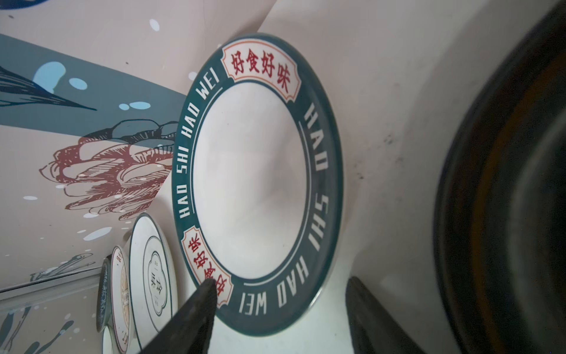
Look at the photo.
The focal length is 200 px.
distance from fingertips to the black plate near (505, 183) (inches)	3.5
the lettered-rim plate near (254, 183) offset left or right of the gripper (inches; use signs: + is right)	-0.7
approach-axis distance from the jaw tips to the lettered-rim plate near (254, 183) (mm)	61
